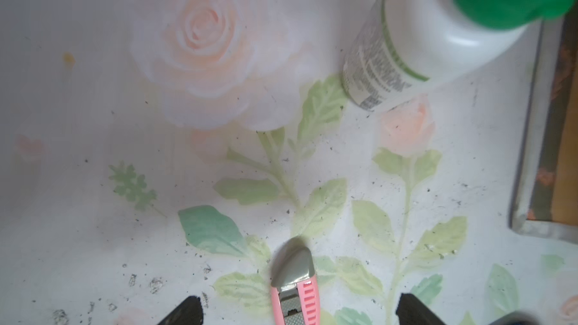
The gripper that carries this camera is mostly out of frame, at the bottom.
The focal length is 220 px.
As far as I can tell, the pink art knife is 15.4 centimetres from the camera.
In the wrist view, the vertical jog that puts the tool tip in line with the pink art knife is 6.2 centimetres down.
